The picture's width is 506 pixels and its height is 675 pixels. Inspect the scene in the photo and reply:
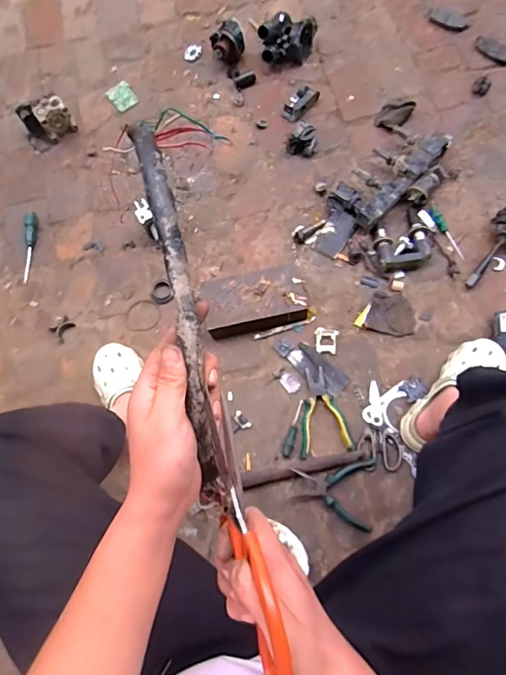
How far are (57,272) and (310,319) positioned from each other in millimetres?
641

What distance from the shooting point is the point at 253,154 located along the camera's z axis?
3.754ft

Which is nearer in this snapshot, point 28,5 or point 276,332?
point 276,332

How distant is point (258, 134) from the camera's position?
115.5 cm

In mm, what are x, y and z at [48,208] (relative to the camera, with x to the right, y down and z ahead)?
(-533, -335, 1184)

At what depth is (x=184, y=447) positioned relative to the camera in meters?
0.32

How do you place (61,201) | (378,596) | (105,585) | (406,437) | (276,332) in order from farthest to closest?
(61,201) > (276,332) > (406,437) > (378,596) > (105,585)

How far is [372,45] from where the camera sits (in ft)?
3.95

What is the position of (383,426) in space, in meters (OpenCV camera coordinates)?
(0.265, 0.181, 0.922)

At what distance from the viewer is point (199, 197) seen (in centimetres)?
114.1

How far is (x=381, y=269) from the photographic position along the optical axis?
3.343 ft

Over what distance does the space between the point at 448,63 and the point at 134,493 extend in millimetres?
1283

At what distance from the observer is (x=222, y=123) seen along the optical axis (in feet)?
3.79

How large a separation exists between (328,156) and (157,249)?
1.571 feet

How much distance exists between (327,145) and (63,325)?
0.77m

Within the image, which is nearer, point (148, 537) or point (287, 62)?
point (148, 537)

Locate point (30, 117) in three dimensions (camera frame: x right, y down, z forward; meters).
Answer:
(-0.584, -0.578, 1.198)

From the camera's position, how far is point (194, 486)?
344 millimetres

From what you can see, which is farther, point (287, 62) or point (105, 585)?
point (287, 62)

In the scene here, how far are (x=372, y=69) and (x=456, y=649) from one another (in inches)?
49.52

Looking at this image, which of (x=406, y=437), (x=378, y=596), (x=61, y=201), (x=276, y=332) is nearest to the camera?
(x=378, y=596)

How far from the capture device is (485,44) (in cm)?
114.0

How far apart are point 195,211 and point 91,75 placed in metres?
0.56
